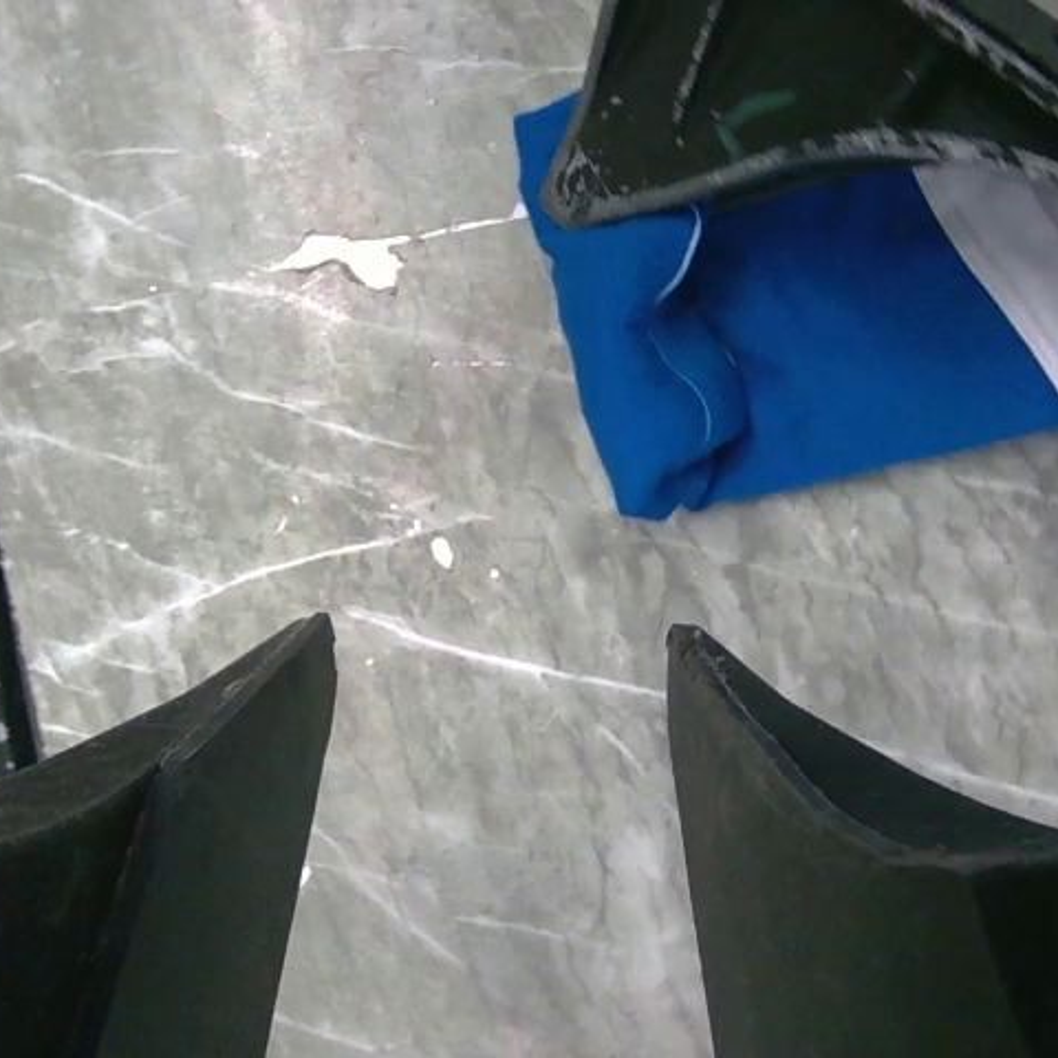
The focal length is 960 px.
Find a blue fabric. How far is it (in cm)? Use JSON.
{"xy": [803, 353], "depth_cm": 22.5}
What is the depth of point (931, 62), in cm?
14.8
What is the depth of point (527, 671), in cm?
26.3
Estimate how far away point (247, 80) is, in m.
0.256
